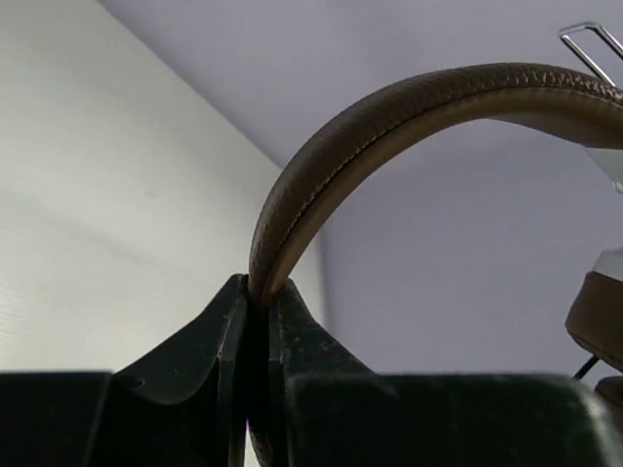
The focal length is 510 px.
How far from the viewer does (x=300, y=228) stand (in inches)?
4.70

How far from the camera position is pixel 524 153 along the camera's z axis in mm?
855

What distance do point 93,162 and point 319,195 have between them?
0.430 m

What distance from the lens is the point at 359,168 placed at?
0.385 feet

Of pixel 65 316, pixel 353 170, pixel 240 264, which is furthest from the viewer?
pixel 240 264

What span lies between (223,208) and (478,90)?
605 millimetres

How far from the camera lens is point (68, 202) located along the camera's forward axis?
0.446 metres

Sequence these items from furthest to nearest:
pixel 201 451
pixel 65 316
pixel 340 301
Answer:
pixel 340 301 → pixel 65 316 → pixel 201 451

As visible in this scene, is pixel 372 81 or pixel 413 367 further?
pixel 413 367

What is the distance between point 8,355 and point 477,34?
2.104 ft

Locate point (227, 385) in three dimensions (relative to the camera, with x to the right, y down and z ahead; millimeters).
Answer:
(-13, 24, 80)

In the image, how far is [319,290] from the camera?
0.925 m

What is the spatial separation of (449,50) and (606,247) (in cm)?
36.6

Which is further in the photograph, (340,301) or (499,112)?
(340,301)

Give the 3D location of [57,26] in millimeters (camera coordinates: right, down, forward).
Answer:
(-249, -203, 481)

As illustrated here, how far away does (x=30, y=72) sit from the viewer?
0.437m

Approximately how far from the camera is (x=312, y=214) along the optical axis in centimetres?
11.9

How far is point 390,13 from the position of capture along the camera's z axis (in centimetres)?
62.3

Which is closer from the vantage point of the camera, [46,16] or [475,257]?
[46,16]

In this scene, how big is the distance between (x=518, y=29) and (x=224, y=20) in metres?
0.377

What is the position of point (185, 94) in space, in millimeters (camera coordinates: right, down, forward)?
(-169, -187, 675)

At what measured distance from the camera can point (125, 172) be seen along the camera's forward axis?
0.527m

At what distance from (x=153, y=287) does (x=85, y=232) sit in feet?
0.327
